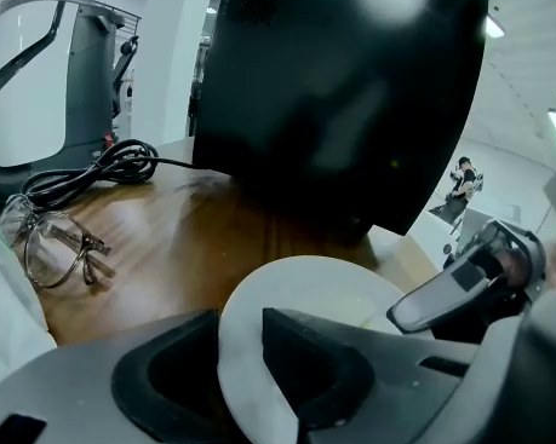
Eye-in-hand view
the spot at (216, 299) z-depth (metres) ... 0.176
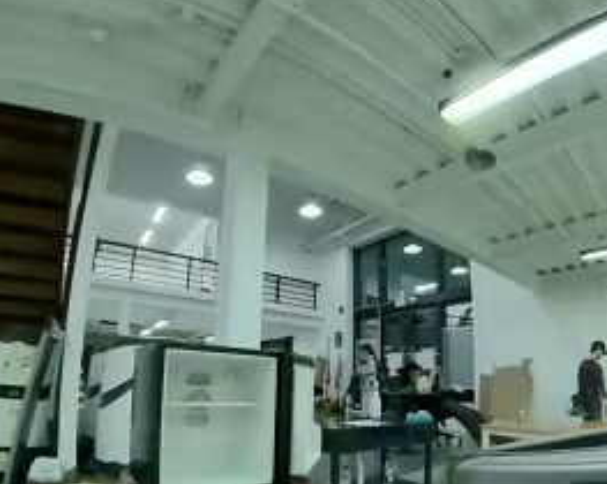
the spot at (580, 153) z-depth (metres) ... 3.445
